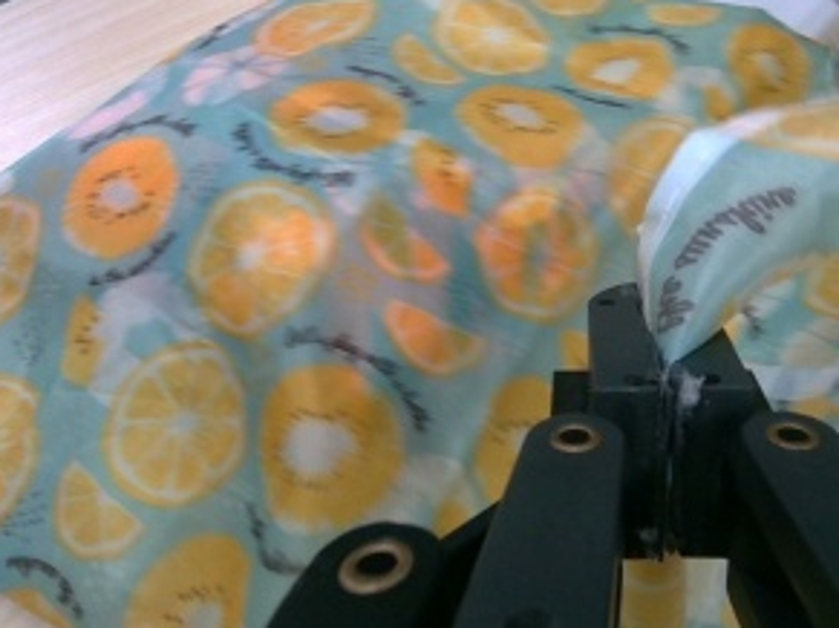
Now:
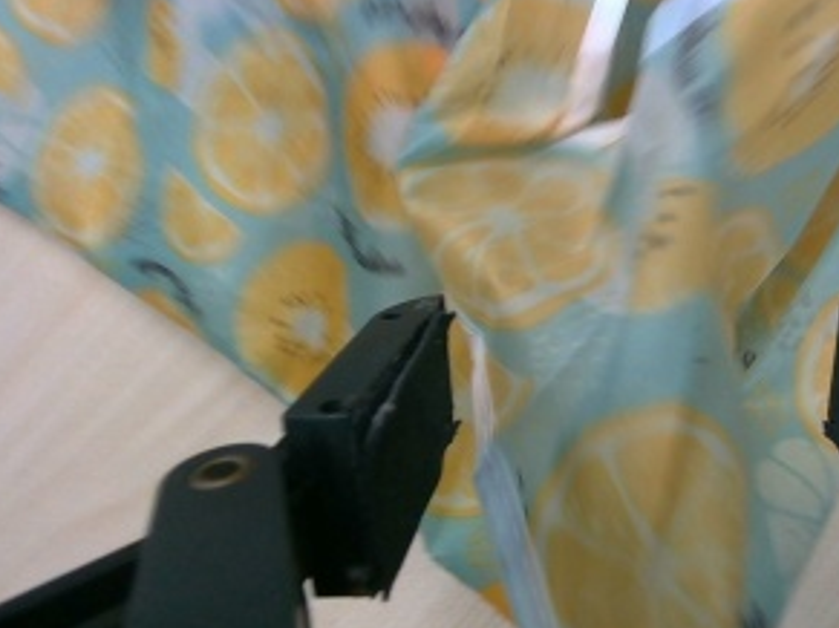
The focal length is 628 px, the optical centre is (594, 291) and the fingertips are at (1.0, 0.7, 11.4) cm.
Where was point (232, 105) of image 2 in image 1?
[147, 402]
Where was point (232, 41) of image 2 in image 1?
[157, 347]
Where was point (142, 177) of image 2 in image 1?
[39, 470]
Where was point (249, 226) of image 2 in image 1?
[152, 519]
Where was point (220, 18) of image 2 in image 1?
[148, 328]
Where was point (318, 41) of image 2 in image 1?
[242, 354]
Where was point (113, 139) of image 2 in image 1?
[8, 431]
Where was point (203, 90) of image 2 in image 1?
[119, 387]
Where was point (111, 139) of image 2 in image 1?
[5, 431]
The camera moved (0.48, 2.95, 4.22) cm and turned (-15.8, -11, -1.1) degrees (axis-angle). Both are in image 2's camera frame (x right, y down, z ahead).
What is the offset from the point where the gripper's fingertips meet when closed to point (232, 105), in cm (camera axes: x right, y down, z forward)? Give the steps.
In image 1: (147, 402)
Lens distortion: small
Without the rotation = (147, 402) rotated by (15.8, 11, 1.1) degrees = (311, 218)
Shift in y = 218 - 105 = 113 px
Pixels from centre = 218 - 291 = -73 px
Depth = (focal length × move down - pixels from centre × move ahead) / shift = (628 × 2.95 - (-73) × 4.22) / 113 = (1852.6 - (-308.06)) / 113 = 2160.66 / 113 = 19.1 cm
Right of the camera = (x - centre x) × depth / focal length = (232 - 594) × 19.1 / 628 = -11.0 cm
Down from the camera = (y - centre y) × depth / focal length = (105 - 291) × 19.1 / 628 = -5.7 cm
Offset = (right, down, depth) - fingertips = (-11.0, -5.7, 19.1) - (1.0, 0.7, 11.4) = (-12.0, -6.4, 7.7) cm
Is that point where the fingertips would close? no
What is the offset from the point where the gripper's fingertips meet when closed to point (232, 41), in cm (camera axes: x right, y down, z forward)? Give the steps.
In image 1: (157, 347)
Lens distortion: small
Without the rotation = (157, 347) rotated by (15.8, 11, 1.1) degrees = (313, 168)
Shift in y = 168 - 41 = 127 px
Pixels from centre = 168 - 291 = -123 px
Depth = (focal length × move down - pixels from centre × move ahead) / shift = (628 × 2.95 - (-123) × 4.22) / 127 = (1852.6 - (-519.06)) / 127 = 2371.66 / 127 = 18.7 cm
Right of the camera = (x - centre x) × depth / focal length = (232 - 594) × 18.7 / 628 = -10.8 cm
Down from the camera = (y - centre y) × depth / focal length = (41 - 291) × 18.7 / 628 = -7.4 cm
Offset = (right, down, depth) - fingertips = (-10.8, -7.4, 18.7) - (1.0, 0.7, 11.4) = (-11.8, -8.1, 7.3) cm
Is that point where the fingertips would close? no
